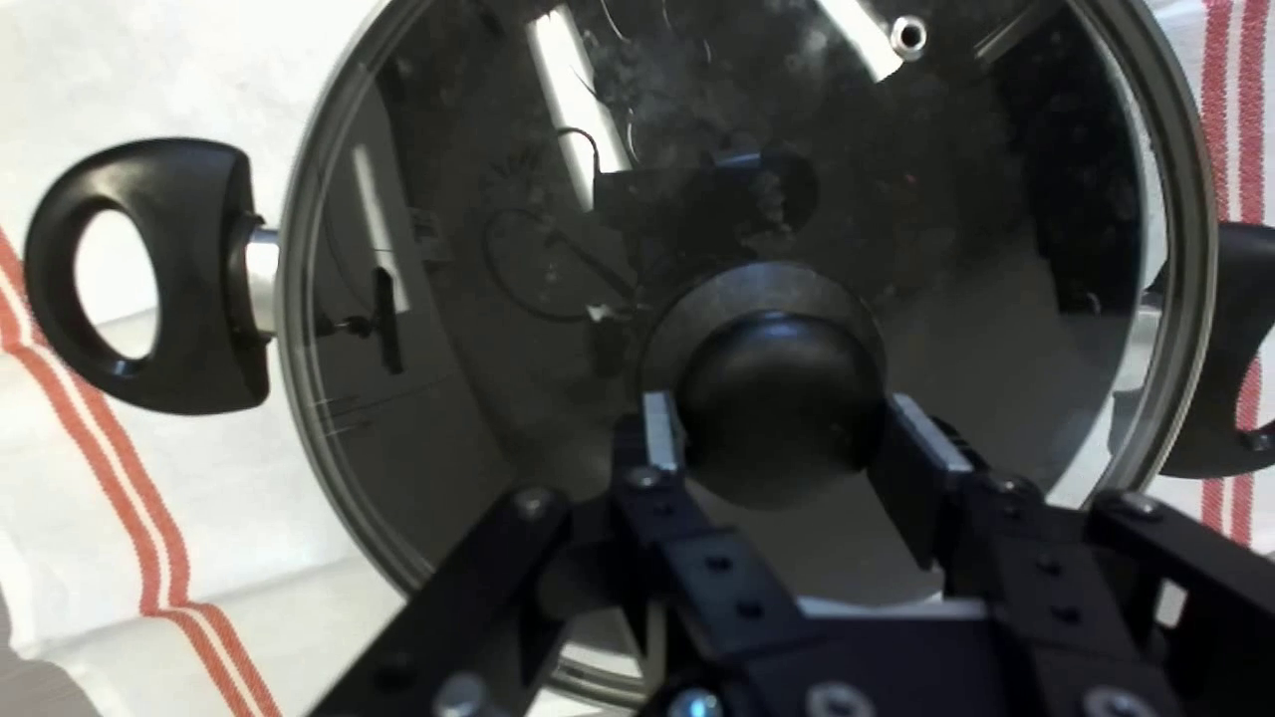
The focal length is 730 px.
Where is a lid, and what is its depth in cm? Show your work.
Location: (984, 202)
Edges: (282, 294), (1208, 294)
Span in pixels = 1208 - 282 = 926 px
Real span ≈ 24.5 cm
Distance = focal length * real span / span in pixels = 730 * 24.5 / 926 = 19.3 cm
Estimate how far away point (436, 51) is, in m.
0.178
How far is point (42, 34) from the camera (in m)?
0.288
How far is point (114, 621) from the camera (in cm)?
39.1
